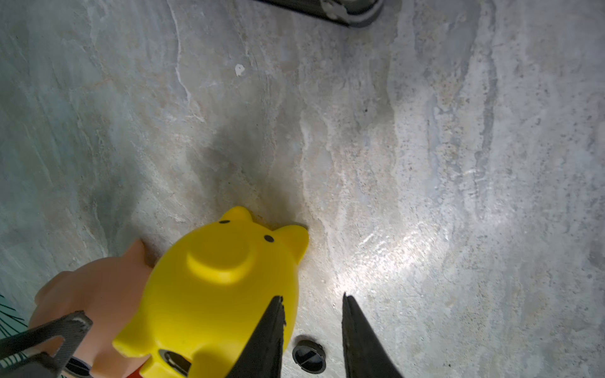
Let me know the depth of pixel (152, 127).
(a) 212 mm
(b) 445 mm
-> a
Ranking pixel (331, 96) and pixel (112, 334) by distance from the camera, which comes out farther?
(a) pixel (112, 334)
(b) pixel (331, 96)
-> a
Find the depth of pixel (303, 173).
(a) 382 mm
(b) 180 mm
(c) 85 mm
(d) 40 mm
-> b
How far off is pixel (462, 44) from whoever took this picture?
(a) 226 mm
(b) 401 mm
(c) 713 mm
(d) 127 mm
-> d
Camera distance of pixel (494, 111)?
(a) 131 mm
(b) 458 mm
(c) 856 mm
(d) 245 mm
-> a
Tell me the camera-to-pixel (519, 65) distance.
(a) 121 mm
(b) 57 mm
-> a
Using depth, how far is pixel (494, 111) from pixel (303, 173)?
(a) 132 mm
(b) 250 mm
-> a
